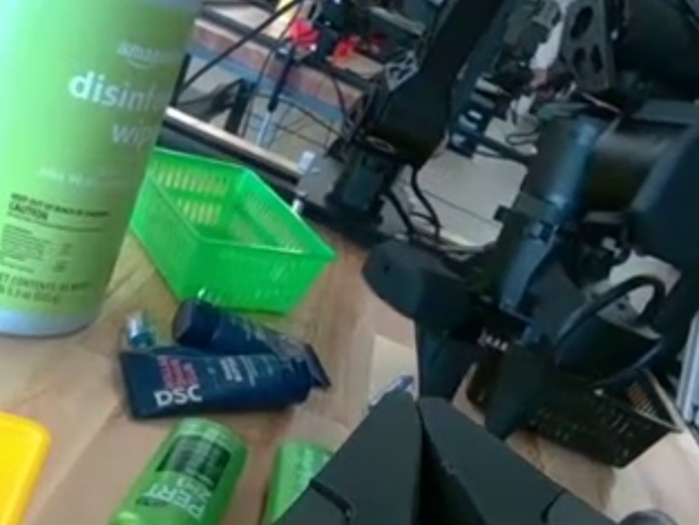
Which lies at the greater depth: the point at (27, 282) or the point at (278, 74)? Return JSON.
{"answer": "point at (278, 74)"}
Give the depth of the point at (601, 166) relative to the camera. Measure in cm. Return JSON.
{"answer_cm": 38}
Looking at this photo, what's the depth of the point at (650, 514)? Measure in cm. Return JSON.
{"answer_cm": 41}
